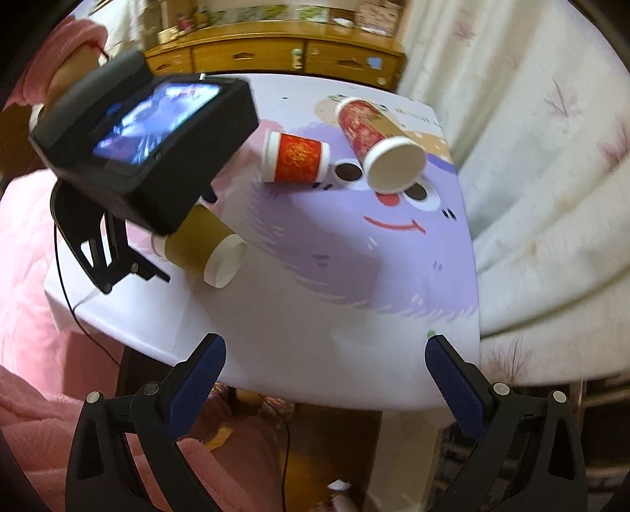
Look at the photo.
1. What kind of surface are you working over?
A table with a cartoon-printed cover
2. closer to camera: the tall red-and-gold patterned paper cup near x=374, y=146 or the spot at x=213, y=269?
Closer: the spot at x=213, y=269
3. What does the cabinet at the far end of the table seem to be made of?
It seems to be made of varnished wood.
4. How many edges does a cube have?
Twelve edges
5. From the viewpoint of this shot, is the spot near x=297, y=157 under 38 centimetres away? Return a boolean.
True
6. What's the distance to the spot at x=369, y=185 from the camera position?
32.2 centimetres, roughly.
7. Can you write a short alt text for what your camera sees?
Three paper cups lie on their sides on a table with a purple cartoon face, with a handheld device with a lit screen above it and black gripper jaws in the foreground.
